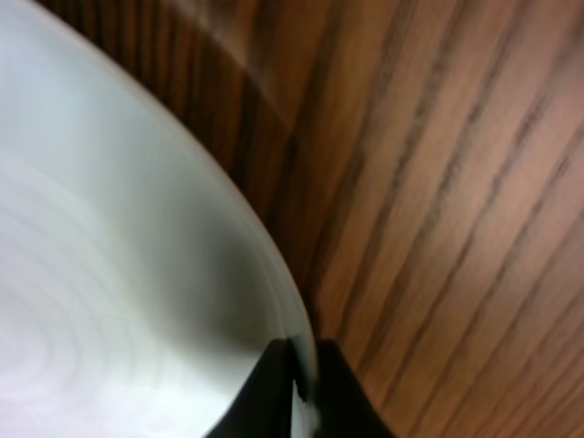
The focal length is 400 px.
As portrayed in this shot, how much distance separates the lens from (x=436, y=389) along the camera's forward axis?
0.109 meters

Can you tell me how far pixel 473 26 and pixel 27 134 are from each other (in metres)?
0.083

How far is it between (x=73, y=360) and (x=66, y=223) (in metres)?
0.045

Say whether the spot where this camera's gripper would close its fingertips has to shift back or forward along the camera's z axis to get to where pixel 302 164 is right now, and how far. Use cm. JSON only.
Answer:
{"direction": "back", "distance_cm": 1.7}

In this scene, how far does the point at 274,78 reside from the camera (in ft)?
0.229

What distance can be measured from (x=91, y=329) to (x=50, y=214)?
0.034 meters

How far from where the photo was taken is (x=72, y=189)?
8.1 cm

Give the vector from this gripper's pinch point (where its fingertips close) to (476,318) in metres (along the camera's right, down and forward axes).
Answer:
(0.043, -0.010, 0.000)

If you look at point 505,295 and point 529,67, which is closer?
point 529,67

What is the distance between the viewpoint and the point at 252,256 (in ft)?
0.287

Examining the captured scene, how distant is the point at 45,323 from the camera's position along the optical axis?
0.102 m

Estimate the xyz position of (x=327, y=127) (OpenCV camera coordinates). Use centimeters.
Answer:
(0.7, -1.7, 7.4)

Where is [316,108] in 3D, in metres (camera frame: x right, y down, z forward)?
(0.005, -0.020, 0.072)

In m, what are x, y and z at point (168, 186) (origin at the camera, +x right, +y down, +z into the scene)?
(-0.025, -0.007, 0.080)

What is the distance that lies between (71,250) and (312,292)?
0.183ft

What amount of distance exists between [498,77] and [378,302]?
0.054 metres

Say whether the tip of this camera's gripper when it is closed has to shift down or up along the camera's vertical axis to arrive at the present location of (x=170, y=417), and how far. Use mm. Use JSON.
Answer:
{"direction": "down", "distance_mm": 25}

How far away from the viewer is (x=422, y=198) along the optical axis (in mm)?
79

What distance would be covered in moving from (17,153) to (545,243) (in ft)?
0.362

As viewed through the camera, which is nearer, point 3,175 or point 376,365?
point 3,175

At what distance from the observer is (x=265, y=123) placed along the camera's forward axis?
7.4cm

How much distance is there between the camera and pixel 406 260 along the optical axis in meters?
0.088

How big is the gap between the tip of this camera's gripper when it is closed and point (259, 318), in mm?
14

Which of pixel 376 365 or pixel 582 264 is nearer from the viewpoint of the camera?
pixel 582 264

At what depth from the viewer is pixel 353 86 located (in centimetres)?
7.0
